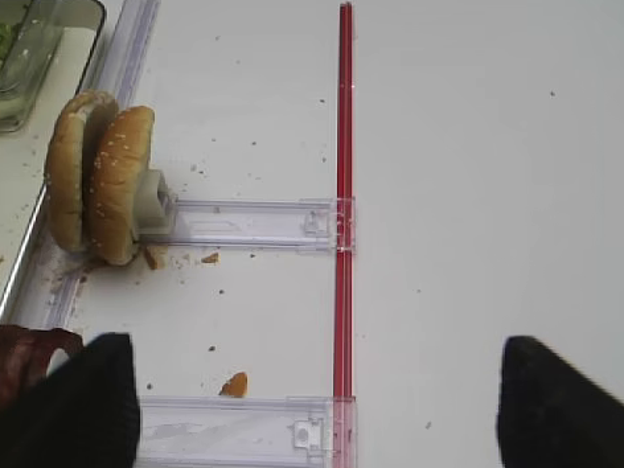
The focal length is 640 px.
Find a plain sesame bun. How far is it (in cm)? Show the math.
Location: (87, 114)
Edges: (56, 244), (92, 91)
Apparent span = √((92 - 56)² + (244 - 91)²) = 157 px
Physical span ≈ 8.6 cm
Distance from the camera = focal length × physical span / apparent span = 640 × 8.6 / 157 = 35.1 cm
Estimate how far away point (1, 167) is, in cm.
43.7
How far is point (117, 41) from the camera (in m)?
0.519
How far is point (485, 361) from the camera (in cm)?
35.7
